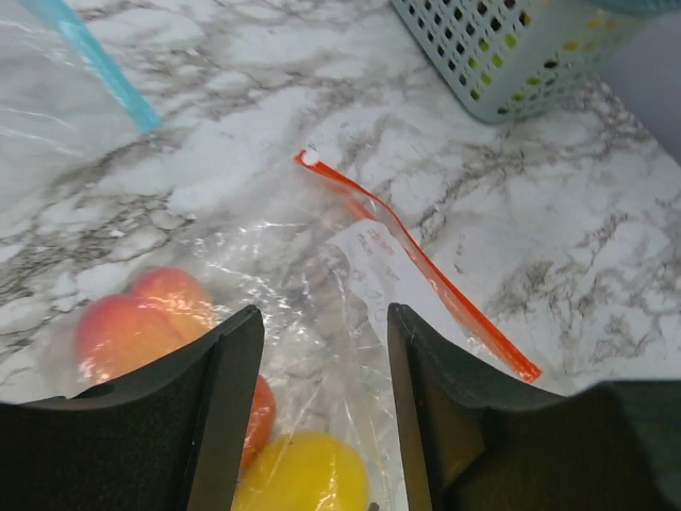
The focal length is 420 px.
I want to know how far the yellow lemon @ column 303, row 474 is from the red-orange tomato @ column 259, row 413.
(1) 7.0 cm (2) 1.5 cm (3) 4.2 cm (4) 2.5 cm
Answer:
(3)
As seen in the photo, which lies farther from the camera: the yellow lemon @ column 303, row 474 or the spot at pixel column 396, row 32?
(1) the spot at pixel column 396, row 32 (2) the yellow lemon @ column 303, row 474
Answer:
(1)
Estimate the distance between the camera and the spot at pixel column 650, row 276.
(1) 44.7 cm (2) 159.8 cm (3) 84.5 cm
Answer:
(1)
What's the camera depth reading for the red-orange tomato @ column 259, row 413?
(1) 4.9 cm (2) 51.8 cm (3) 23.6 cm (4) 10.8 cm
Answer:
(3)
